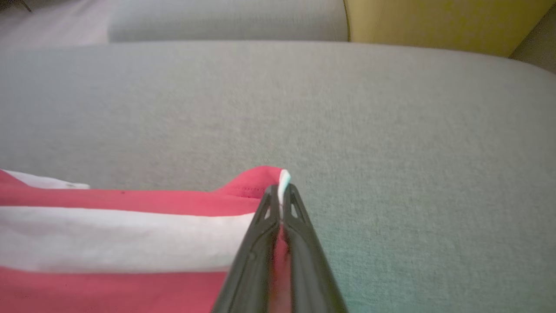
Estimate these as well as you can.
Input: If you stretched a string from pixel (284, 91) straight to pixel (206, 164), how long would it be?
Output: 11.5 cm
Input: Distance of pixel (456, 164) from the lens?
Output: 18.1 cm
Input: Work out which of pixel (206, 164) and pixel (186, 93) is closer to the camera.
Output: pixel (206, 164)
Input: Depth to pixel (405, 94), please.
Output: 22.7 cm
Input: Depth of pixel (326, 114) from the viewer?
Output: 21.1 cm
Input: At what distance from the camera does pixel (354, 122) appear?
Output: 20.5 cm
